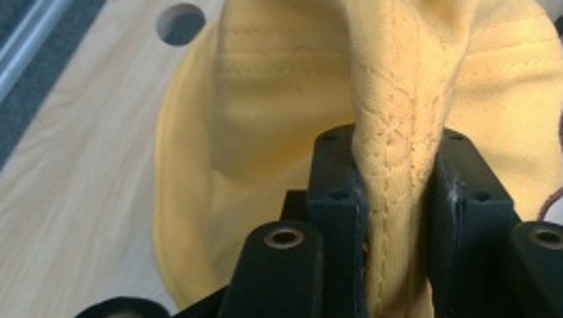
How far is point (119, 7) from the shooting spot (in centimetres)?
49.8

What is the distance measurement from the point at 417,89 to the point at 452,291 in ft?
0.120

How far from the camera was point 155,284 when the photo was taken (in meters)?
0.411

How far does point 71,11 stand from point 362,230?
53.35 inches

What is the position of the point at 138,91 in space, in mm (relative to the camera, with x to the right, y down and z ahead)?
(-134, -65, 468)

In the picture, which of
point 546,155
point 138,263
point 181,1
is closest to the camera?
point 546,155

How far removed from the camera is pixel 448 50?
88mm

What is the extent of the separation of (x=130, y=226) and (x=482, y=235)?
0.395m

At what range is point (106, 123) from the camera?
0.463 metres

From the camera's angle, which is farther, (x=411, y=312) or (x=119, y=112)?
(x=119, y=112)

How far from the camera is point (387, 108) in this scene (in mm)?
84

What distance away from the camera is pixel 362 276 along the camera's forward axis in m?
0.085

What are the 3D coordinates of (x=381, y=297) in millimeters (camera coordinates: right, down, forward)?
(19, 26, 88)

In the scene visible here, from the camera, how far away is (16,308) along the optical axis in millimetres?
425

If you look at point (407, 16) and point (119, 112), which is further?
point (119, 112)

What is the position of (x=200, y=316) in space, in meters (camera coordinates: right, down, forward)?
(-0.011, 0.022, 0.068)

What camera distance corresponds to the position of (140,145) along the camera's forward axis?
1.481ft

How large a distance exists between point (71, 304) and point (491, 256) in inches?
16.36

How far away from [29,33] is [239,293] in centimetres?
138.7

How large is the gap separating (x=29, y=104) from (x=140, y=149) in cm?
89.5

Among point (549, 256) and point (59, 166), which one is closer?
point (549, 256)

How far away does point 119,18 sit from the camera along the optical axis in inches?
19.44

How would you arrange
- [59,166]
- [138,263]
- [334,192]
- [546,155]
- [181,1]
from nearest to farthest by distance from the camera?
[334,192], [546,155], [138,263], [59,166], [181,1]
